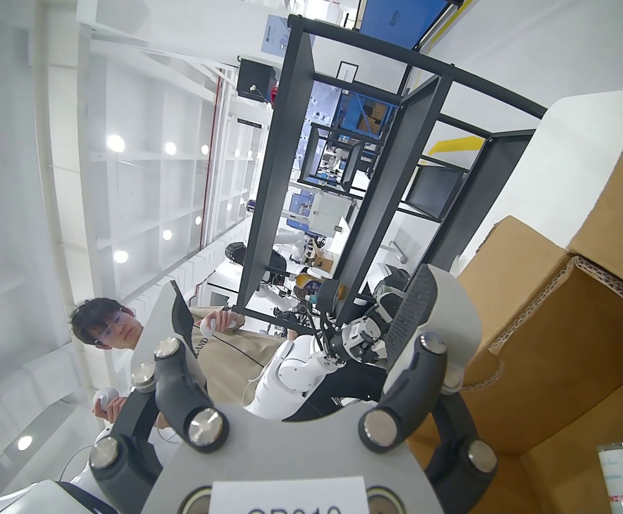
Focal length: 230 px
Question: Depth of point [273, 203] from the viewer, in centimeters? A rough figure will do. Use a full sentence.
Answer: Relative to the camera, point [273, 203] sits at a depth of 70 centimeters.

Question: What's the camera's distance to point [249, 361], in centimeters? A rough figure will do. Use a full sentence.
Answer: Looking through the camera, point [249, 361] is about 84 centimeters away.

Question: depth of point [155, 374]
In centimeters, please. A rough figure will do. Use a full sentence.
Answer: Seen from the camera, point [155, 374] lies at a depth of 7 centimeters.

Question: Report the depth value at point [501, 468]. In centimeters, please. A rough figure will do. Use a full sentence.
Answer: The depth of point [501, 468] is 23 centimeters.

